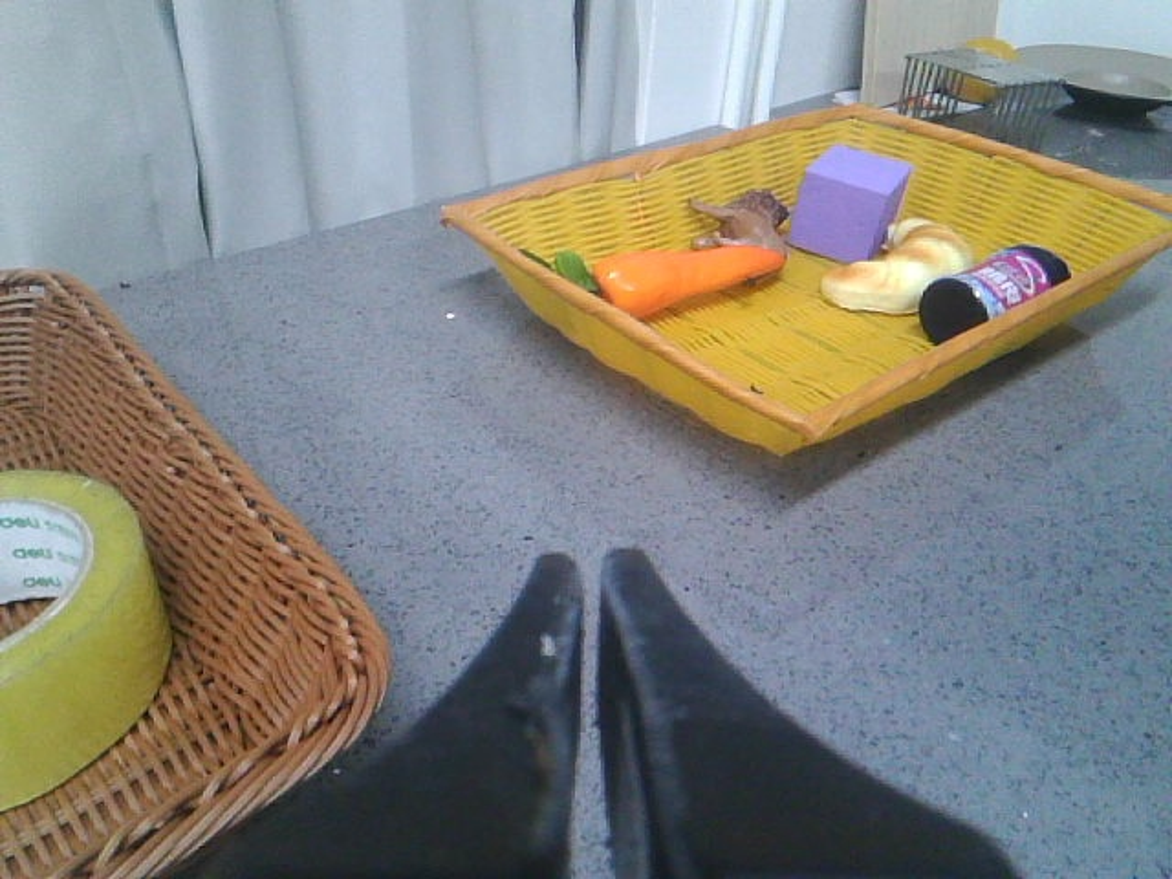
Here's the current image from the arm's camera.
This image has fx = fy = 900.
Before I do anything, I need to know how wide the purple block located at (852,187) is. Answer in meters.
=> 0.066
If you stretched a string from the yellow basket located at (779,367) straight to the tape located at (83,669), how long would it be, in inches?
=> 14.9
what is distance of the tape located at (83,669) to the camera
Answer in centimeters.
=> 27.3
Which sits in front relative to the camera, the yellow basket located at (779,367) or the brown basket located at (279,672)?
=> brown basket
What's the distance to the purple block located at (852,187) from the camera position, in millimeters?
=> 606
